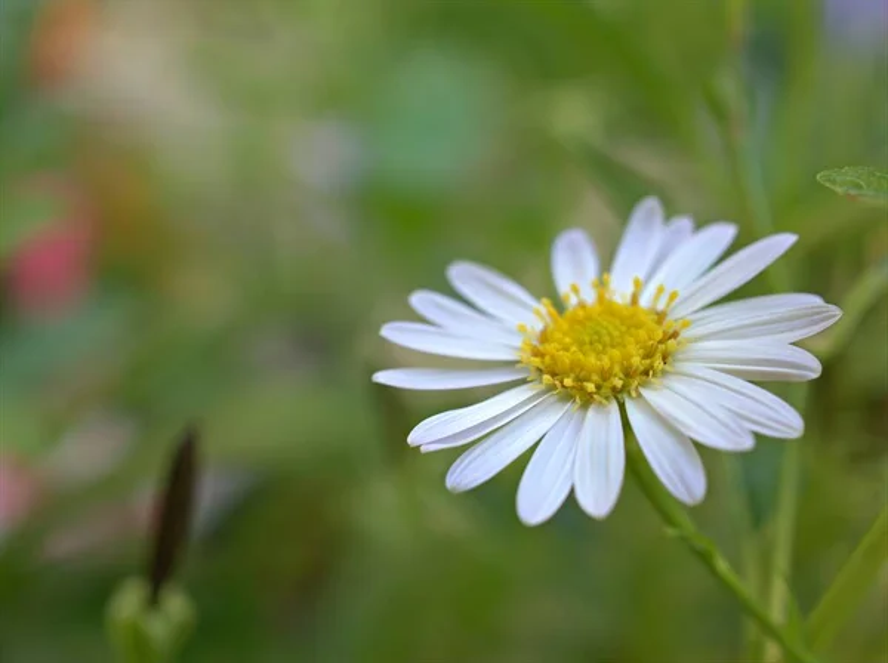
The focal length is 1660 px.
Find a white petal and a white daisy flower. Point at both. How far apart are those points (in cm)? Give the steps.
White petal: pixel (768, 324), depth ≈ 9.5 cm
White daisy flower: pixel (613, 363), depth ≈ 10.0 cm
Gap across the image ≈ 0.9 cm
Depth gap = 10.0 − 9.5 = 0.5 cm
Distance = √(gap across the image² + depth gap²) = √(0.9² + 0.5²) = 1.0 cm
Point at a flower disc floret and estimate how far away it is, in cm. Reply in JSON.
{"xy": [603, 344], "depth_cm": 10.4}
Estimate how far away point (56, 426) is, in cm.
15.4
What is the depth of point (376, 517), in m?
0.145
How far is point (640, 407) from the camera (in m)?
0.097
